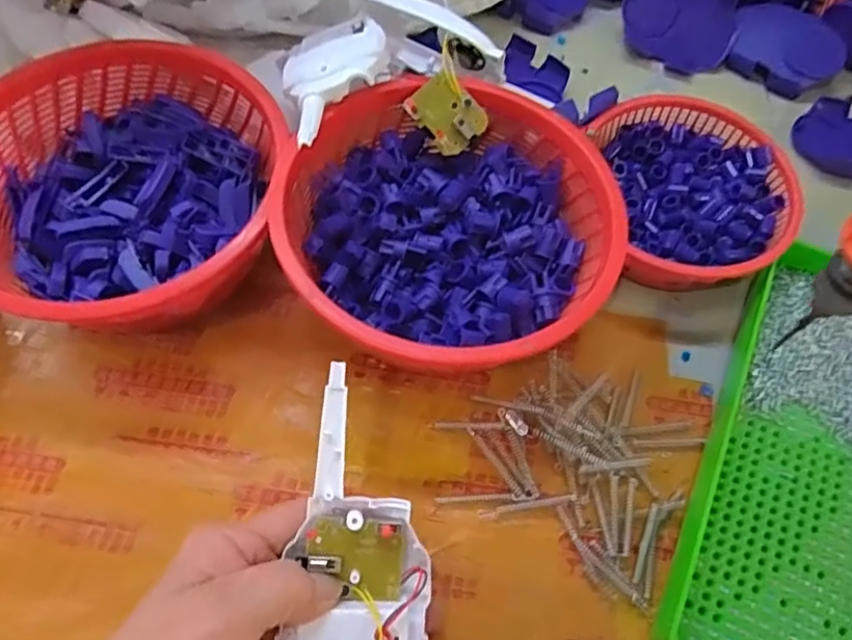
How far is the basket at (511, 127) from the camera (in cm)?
36.9
